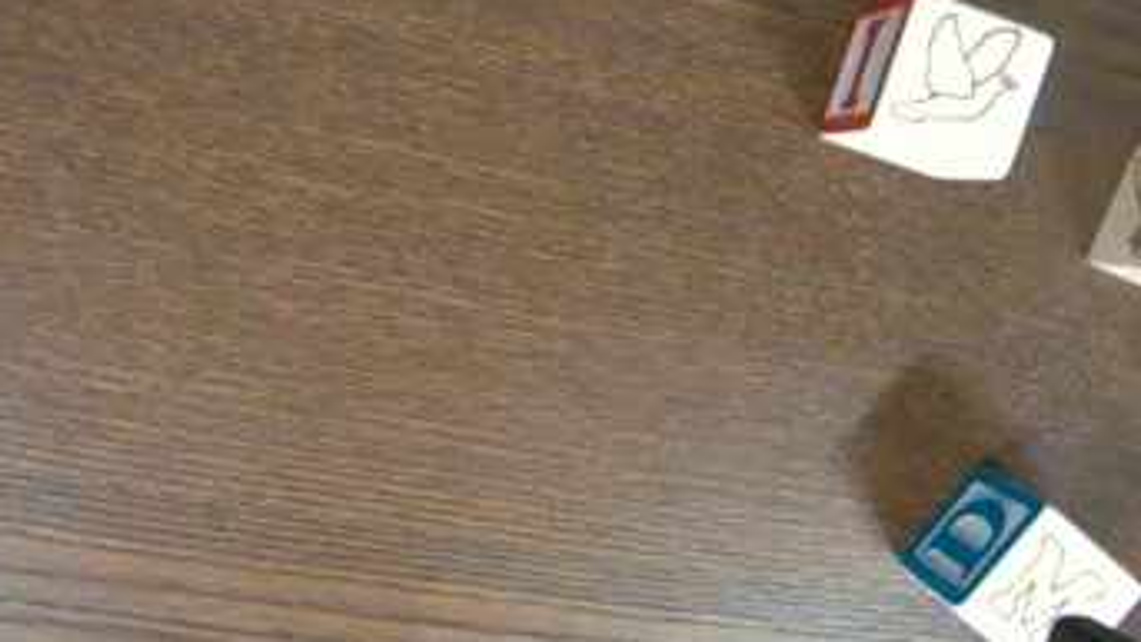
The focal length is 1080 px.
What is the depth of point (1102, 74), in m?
0.244
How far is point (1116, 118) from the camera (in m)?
0.245
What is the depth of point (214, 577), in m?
0.241
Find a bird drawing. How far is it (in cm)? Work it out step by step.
Position in the image: (966, 68)
Endpoints: (929, 67), (1013, 87)
Apparent size = √((1013 − 929)² + (87 − 67)²) = 86 px
Physical size ≈ 1.8 cm
Distance from the camera = focal length × physical size ÷ apparent size = 1080 × 1.8 ÷ 86 = 22.6 cm
